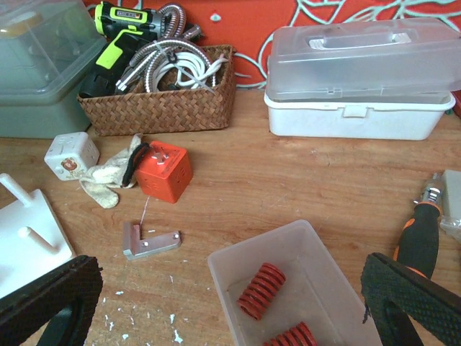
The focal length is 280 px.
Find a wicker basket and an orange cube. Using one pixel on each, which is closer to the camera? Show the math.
Wicker basket: at (162, 109), depth: about 47.1 cm
Orange cube: at (163, 172), depth: about 37.2 cm
Comparison: 37.2 < 47.1
Closer: orange cube
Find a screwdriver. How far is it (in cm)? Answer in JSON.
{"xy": [422, 242], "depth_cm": 29.3}
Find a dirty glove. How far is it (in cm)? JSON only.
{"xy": [107, 180], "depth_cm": 39.8}
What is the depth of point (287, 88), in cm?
41.4
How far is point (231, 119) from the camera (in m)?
0.529
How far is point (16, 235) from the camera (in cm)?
38.3
